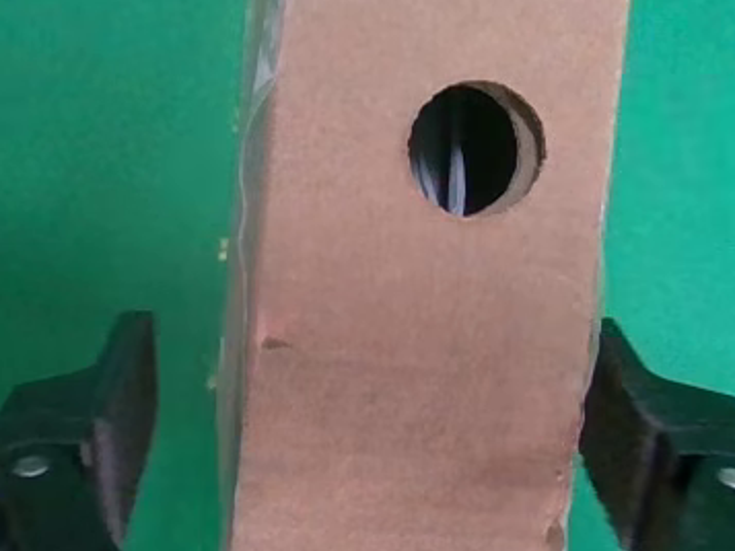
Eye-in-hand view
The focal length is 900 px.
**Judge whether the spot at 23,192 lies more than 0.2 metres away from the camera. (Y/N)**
Y.

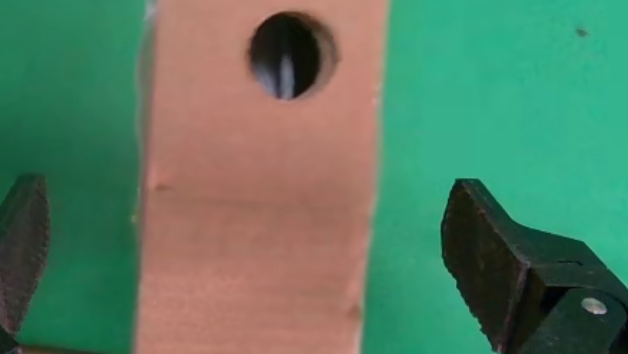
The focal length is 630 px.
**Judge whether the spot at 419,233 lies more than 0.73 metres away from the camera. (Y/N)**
N.

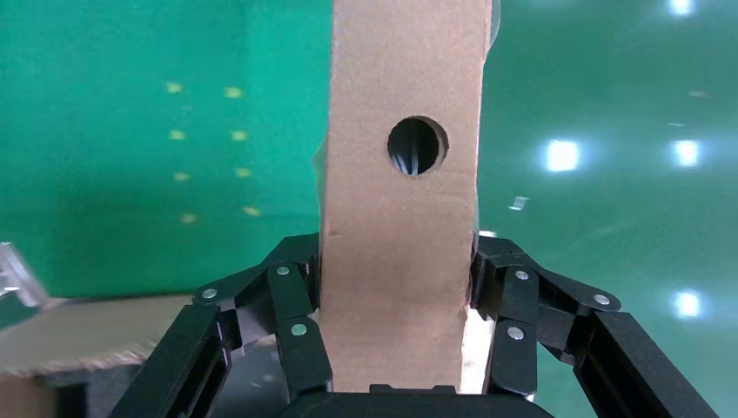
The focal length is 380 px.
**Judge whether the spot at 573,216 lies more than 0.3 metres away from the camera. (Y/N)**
Y.

